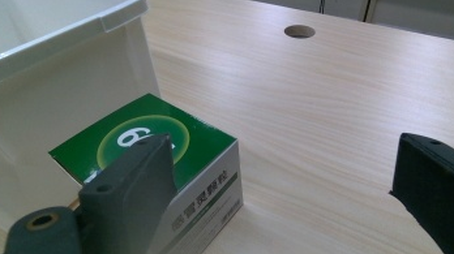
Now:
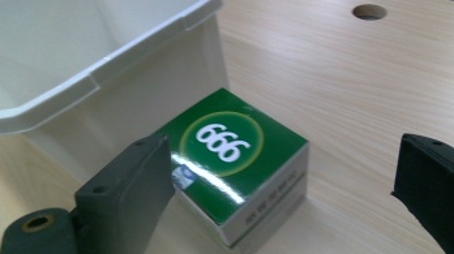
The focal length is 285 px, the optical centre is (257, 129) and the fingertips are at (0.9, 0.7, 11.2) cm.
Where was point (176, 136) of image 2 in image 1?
[96, 142]
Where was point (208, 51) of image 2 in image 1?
[133, 57]
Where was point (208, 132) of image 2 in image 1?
[130, 136]
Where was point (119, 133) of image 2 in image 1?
[21, 143]
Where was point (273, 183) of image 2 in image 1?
[200, 182]
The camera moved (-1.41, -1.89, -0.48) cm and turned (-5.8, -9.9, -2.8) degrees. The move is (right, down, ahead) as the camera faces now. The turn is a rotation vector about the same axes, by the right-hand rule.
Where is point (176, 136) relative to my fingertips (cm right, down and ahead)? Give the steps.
In image 1: (96, 142)
Lens distortion: small
Corrected for the turn = (96, 142) rotated by (5.8, 9.9, 2.8) degrees = (156, 107)
Shift in y = 107 - 136 = -29 px
Pixels from centre = 107 - 129 = -22 px
Depth = (focal length * move down - pixels from centre * move ahead) / shift = (285 * (-1.89) - (-22) * (-0.48)) / (-29) = (-538.65 - 10.56) / (-29) = -549.21 / (-29) = 18.9 cm
Right of the camera = (x - centre x) * depth / focal length = (176 - 257) * 18.9 / 285 = -5.4 cm
Down from the camera = (y - centre y) * depth / focal length = (136 - 129) * 18.9 / 285 = 0.5 cm
From the fingertips = (right, down, depth) - fingertips = (-5.4, 0.5, 18.9) - (0.9, 0.7, 11.2) = (-6.3, -0.2, 7.7) cm
Between the fingers? no
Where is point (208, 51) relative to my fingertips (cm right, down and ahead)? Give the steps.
In image 1: (133, 57)
Lens distortion: small
Corrected for the turn = (133, 57) rotated by (5.8, 9.9, 2.8) degrees = (189, 26)
Shift in y = 26 - 51 = -25 px
Pixels from centre = 26 - 129 = -103 px
Depth = (focal length * move down - pixels from centre * move ahead) / shift = (285 * (-1.89) - (-103) * (-0.48)) / (-25) = (-538.65 - 49.44) / (-25) = -588.09 / (-25) = 23.5 cm
Right of the camera = (x - centre x) * depth / focal length = (208 - 257) * 23.5 / 285 = -4.0 cm
Down from the camera = (y - centre y) * depth / focal length = (51 - 129) * 23.5 / 285 = -6.4 cm
From the fingertips = (right, down, depth) - fingertips = (-4.0, -6.4, 23.5) - (0.9, 0.7, 11.2) = (-4.9, -7.1, 12.3) cm
Between the fingers? no
